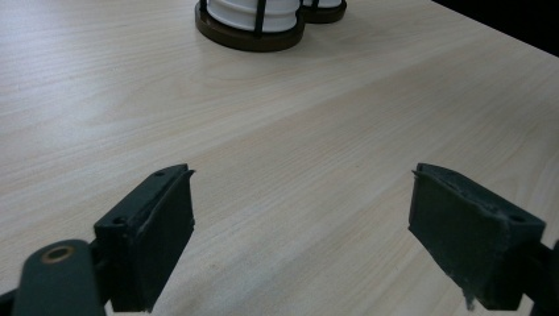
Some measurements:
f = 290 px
What's the distance from my viewpoint to the spot at pixel 470,102?

261 millimetres.

between the spot at pixel 314,170 and the spot at pixel 502,41 which is further from camera

The spot at pixel 502,41.

Depth of the spot at pixel 110,24 from the viewer?

245 millimetres.

The spot at pixel 277,161 — depth?

170 millimetres.

